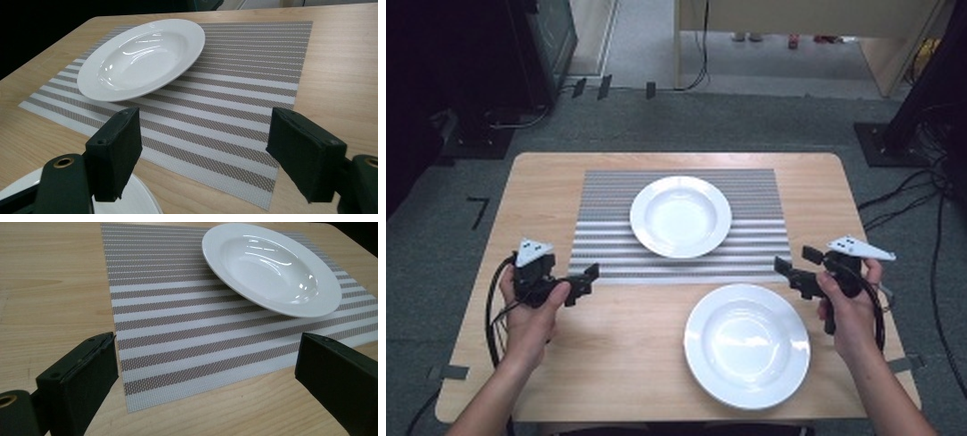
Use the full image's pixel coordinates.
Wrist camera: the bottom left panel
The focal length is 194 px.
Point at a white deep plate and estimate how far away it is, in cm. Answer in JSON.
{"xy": [272, 265], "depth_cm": 32.4}
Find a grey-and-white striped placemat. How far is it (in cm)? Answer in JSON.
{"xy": [178, 324], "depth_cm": 21.8}
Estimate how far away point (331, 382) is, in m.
0.07
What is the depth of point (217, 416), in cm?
16.9
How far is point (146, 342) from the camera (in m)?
0.20
